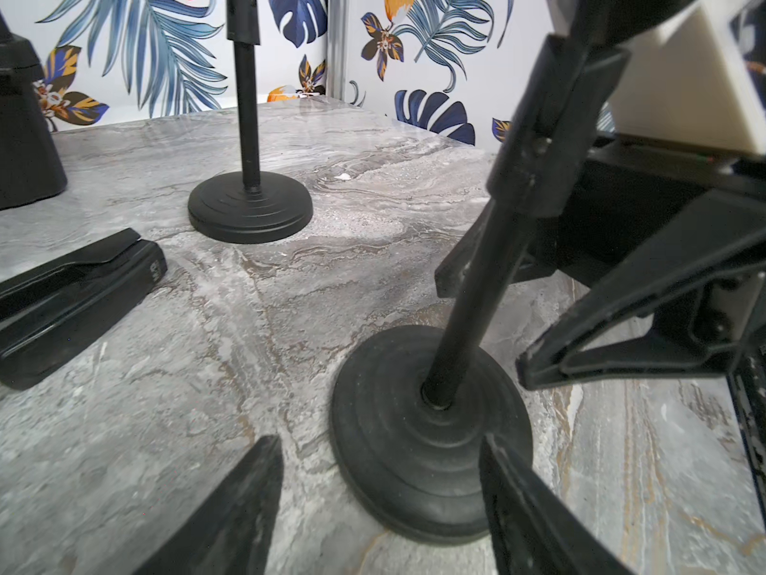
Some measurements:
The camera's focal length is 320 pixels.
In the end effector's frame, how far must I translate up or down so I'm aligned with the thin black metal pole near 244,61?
Up by 11.2cm

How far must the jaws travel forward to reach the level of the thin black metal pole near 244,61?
About 23.3cm

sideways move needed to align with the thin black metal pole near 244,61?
Left by 10.9cm

